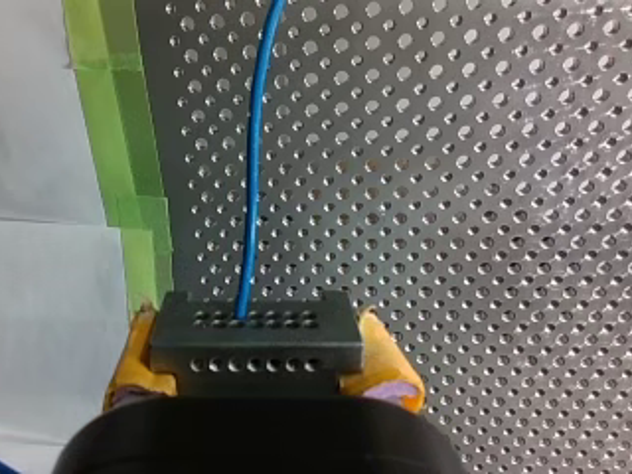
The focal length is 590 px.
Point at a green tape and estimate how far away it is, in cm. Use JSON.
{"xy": [101, 28], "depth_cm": 40.3}
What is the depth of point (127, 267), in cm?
48.1
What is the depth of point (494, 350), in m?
0.464
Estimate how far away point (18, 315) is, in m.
0.529
